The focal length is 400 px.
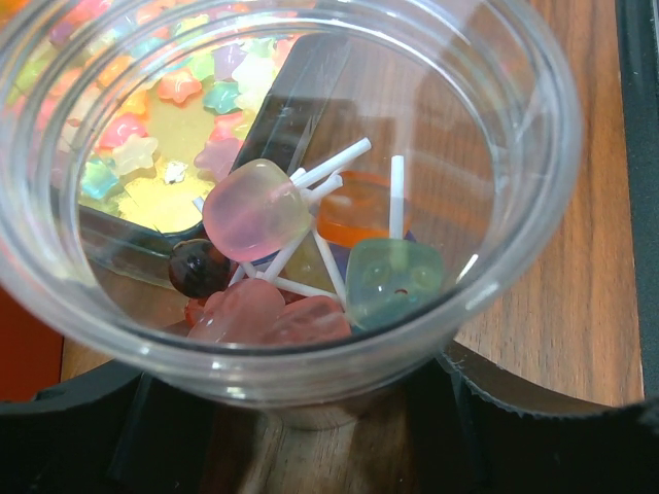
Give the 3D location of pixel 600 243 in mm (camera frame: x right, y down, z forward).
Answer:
(112, -3, 169)

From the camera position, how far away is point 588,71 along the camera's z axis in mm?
215

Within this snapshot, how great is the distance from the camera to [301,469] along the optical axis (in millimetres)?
130

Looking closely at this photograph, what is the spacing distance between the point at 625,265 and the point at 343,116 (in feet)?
0.468

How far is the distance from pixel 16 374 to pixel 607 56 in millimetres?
308

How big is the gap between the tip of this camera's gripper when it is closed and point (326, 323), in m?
0.064

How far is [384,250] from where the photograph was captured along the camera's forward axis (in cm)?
8.8

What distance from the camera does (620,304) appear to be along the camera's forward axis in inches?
6.18

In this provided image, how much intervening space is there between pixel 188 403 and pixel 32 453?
0.056 m

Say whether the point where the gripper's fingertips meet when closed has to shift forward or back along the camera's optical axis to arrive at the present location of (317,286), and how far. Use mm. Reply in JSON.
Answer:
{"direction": "back", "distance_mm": 58}

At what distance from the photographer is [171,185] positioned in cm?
17.7

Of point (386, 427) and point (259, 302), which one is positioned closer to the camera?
point (259, 302)

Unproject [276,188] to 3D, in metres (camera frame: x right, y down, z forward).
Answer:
(-0.014, -0.014, 0.092)

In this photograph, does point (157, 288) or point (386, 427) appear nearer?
point (386, 427)

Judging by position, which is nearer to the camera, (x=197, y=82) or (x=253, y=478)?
(x=253, y=478)

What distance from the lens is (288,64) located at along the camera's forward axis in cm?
20.4

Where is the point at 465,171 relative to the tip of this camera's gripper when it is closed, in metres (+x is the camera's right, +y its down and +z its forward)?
(0.069, -0.061, 0.038)

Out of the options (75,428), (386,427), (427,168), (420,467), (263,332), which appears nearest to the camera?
(75,428)

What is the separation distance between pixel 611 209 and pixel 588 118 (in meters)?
0.053

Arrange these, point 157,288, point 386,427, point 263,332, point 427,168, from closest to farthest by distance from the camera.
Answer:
point 263,332 → point 386,427 → point 157,288 → point 427,168

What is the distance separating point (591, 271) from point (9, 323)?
214mm

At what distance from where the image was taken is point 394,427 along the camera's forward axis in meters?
0.136

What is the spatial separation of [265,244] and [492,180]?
0.133 meters

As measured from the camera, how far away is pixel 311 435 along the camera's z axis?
135mm

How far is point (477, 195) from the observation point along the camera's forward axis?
0.181 metres

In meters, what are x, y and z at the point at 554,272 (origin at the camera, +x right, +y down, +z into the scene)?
(0.089, 0.009, 0.163)

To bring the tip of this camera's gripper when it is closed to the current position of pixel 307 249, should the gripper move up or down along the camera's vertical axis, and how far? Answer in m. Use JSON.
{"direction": "up", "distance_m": 0.025}
